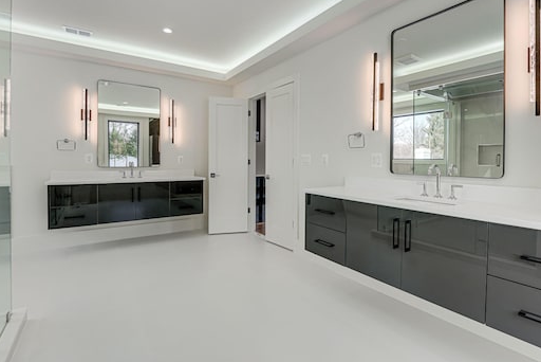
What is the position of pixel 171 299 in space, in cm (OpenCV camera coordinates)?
(-82, 99, 265)

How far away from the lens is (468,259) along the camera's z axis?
1533mm

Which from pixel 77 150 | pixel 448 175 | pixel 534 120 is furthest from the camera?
pixel 77 150

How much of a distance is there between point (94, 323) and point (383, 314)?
83.6 inches

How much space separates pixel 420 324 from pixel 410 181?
1.06 m

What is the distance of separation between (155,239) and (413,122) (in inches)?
152

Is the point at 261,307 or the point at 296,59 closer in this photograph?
the point at 261,307

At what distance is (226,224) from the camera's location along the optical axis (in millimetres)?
4834

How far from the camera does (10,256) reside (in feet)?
8.09

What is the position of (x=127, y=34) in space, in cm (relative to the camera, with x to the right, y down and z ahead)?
(-181, -187, 384)

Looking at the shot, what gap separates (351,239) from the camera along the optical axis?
87.5 inches

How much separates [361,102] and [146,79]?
11.4 ft

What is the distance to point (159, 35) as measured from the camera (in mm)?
3827

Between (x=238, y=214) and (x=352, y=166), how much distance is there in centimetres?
244

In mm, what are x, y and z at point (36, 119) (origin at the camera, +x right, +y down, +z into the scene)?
(-3008, -814, 4062)

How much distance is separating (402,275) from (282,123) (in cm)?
270

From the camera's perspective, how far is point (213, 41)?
156 inches

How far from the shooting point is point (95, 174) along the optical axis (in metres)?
4.37

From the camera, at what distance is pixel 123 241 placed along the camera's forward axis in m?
4.51

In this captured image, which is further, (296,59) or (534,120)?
(296,59)

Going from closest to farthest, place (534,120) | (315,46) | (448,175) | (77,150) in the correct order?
(534,120)
(448,175)
(315,46)
(77,150)

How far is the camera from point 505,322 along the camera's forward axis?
4.57 ft

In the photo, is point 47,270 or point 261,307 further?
point 47,270
